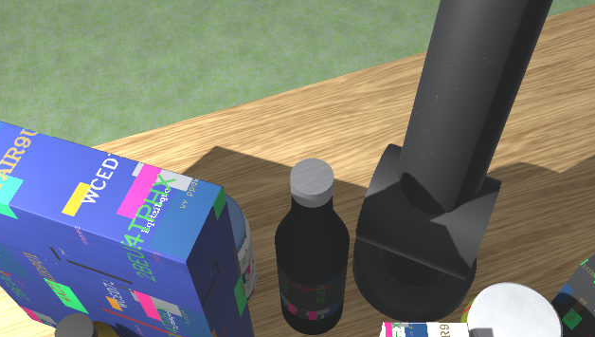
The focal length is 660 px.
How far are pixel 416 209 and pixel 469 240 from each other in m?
0.046

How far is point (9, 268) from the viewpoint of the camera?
0.513m

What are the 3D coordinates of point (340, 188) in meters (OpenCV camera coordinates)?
(0.046, 0.022, 0.721)

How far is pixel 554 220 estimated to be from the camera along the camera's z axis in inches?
27.36

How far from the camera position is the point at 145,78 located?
1.753 m

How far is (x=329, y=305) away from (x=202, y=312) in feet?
0.568

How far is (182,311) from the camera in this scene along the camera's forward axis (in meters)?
0.446

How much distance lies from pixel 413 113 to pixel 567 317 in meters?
0.207

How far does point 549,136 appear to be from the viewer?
0.754m

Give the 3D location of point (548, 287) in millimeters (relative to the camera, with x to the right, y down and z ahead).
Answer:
(241, 114, 655)

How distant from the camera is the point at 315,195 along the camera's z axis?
447 mm

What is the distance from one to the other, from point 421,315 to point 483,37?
11.50 inches

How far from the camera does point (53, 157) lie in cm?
41.2

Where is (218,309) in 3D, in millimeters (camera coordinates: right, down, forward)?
(-56, 100, 465)

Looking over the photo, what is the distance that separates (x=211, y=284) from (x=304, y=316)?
182 mm

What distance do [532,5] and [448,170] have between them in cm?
13.6

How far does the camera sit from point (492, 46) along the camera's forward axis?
0.422 meters

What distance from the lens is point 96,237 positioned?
386 mm
